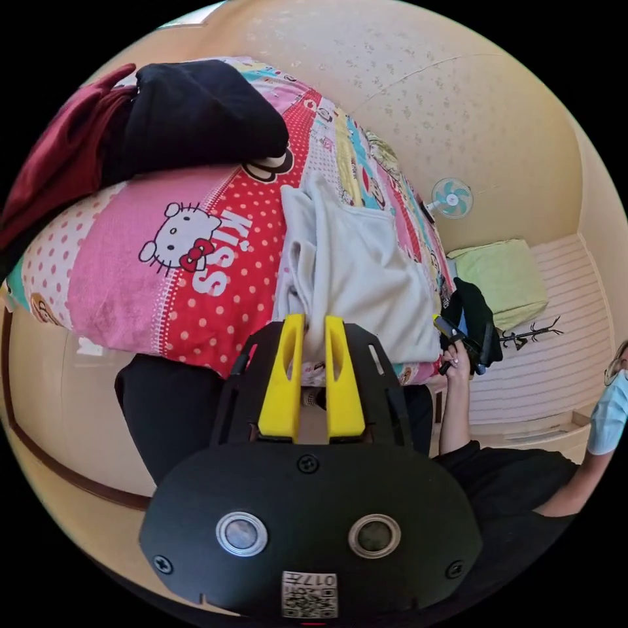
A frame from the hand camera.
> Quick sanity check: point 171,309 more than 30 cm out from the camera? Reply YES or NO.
NO
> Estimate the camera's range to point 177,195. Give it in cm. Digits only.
14.7
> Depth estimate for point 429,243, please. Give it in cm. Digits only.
102.4
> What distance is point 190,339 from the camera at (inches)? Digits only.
6.1
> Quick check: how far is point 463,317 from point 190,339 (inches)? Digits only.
36.2
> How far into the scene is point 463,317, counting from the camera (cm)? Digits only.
65.8
